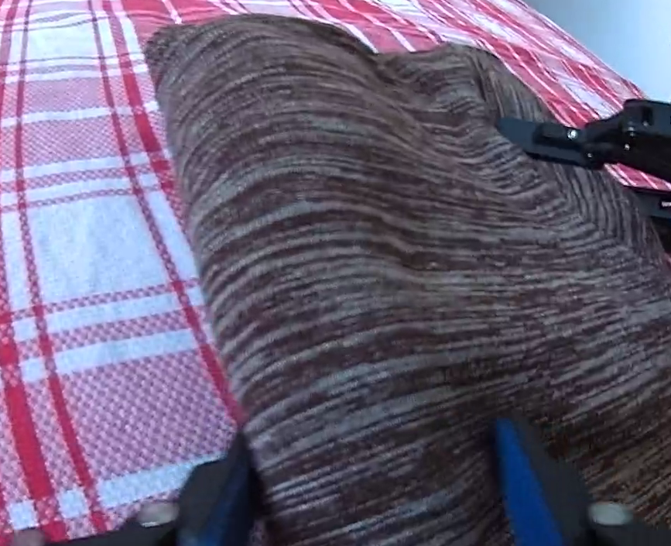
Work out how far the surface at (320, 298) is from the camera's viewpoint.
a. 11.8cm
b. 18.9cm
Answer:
a. 11.8cm
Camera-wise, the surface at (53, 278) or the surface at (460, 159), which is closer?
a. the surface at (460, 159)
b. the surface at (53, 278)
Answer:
b. the surface at (53, 278)
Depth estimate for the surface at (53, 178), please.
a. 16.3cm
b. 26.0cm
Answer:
a. 16.3cm
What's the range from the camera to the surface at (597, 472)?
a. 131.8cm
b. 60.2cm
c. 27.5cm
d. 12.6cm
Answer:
d. 12.6cm
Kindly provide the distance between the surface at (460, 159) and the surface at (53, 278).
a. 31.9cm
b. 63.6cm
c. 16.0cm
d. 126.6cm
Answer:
c. 16.0cm
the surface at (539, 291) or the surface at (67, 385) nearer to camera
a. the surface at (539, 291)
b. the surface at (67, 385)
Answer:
b. the surface at (67, 385)
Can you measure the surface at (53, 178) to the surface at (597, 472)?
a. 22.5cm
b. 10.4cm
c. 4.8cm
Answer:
a. 22.5cm
